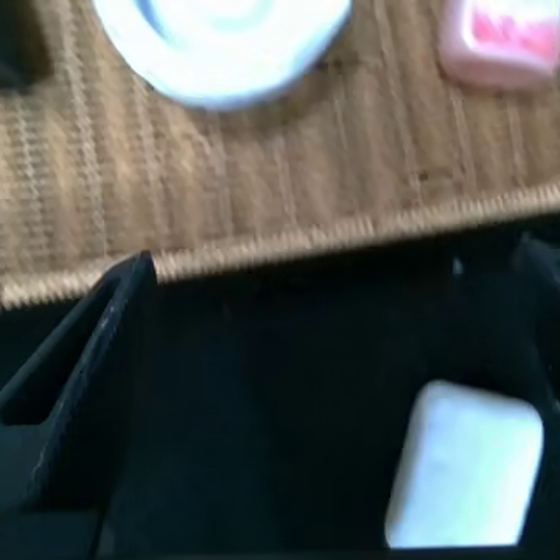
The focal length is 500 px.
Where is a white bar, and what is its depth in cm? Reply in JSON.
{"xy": [464, 465], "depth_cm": 22.9}
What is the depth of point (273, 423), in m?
0.245
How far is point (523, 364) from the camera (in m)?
0.255
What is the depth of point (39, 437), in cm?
7.1
